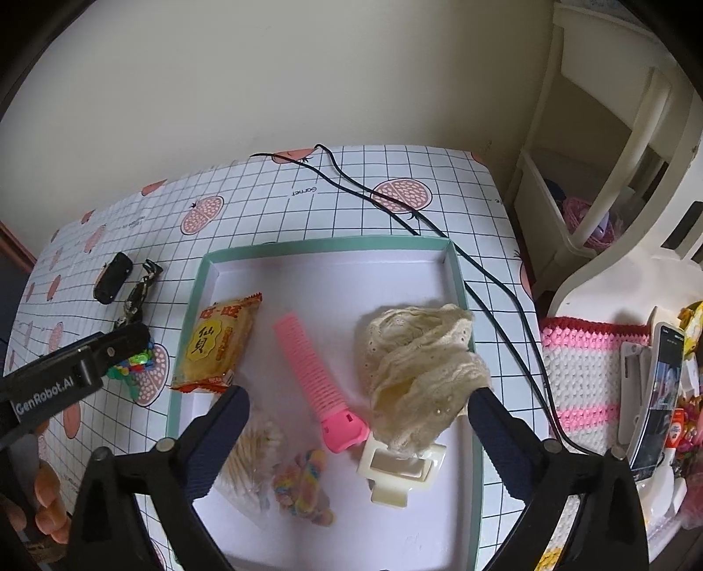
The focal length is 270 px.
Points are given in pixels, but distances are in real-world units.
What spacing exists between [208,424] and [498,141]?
0.511 metres

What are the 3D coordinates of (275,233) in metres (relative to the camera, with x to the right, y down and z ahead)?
(-0.088, -0.077, 0.284)

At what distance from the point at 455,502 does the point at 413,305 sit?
0.567 feet

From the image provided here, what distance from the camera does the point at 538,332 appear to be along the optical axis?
8.58 inches

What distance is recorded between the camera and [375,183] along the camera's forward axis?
312 mm

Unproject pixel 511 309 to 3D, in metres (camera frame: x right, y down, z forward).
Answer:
(0.150, 0.006, 0.228)

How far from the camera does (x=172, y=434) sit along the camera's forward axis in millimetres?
166

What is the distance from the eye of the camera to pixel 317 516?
0.516 ft

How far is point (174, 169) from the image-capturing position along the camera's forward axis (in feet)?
1.183

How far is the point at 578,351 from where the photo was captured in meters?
0.209

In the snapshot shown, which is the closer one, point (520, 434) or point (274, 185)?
point (520, 434)

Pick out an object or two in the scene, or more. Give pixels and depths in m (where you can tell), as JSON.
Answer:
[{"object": "cream lace cloth", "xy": [418, 369]}, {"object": "multicoloured block toy", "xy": [132, 363], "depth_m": 0.197}, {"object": "yellow snack packet", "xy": [220, 343], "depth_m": 0.182}, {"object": "green-rimmed tray", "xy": [200, 281], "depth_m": 0.242}, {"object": "dark figurine", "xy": [139, 297], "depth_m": 0.239}, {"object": "black toy car", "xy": [113, 283]}]

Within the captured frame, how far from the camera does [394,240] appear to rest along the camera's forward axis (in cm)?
24.2

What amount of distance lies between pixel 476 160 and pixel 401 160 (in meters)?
0.124

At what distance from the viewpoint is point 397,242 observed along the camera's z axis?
9.56 inches

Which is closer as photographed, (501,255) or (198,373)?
(198,373)

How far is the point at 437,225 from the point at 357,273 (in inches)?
4.22

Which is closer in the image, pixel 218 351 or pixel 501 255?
pixel 218 351
